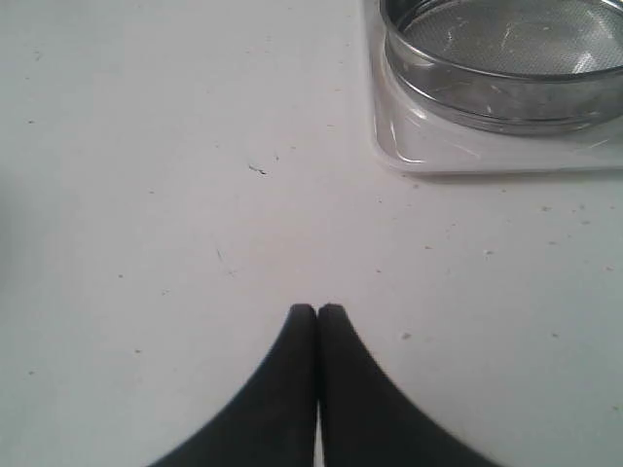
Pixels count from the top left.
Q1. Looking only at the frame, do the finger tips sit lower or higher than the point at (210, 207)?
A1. Lower

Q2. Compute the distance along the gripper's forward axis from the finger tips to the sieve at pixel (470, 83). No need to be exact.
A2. About 0.20 m

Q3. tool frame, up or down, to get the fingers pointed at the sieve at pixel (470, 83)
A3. Up

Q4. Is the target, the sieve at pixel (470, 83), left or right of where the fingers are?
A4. Right

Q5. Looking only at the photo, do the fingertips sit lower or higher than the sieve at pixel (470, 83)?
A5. Lower

